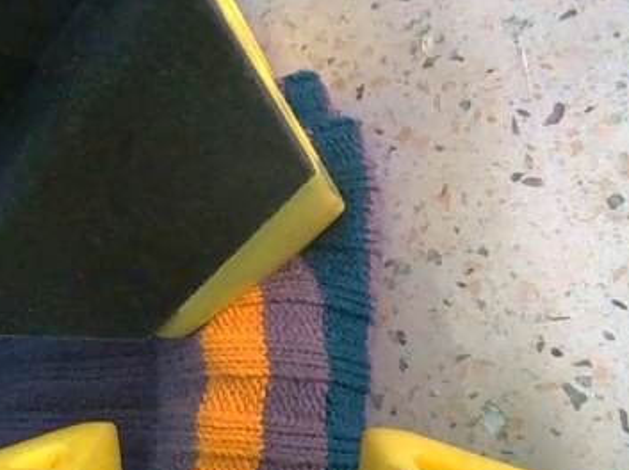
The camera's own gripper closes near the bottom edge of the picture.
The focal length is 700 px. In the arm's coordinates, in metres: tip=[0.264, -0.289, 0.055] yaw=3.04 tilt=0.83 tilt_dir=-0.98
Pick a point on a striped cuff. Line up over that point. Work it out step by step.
Striped cuff: pixel (255, 461)
Going straight down, the gripper lands at: (301, 445)
Error right in the picture: about -0.006 m
Error up in the picture: about -0.003 m
Picture right, in the arm's axes = (cos(yaw), sin(yaw)) = (cos(3.04), sin(3.04)) = (-0.995, 0.101)
Picture up, in the arm's axes = (-sin(yaw), cos(yaw)) = (-0.101, -0.995)
Move = error right * picture right + error up * picture up = -0.006 * (-0.995, 0.101) + (-0.003) * (-0.101, -0.995) = (0.006, 0.002) m
New position = tip + move = (0.264, -0.289) + (0.006, 0.002) = (0.270, -0.287) m
Distance to move = sqrt(0.006^2 + 0.002^2) = 0.006 m
Lined up to begin with (within 0.02 m)? 0.006 < 0.02, so yes
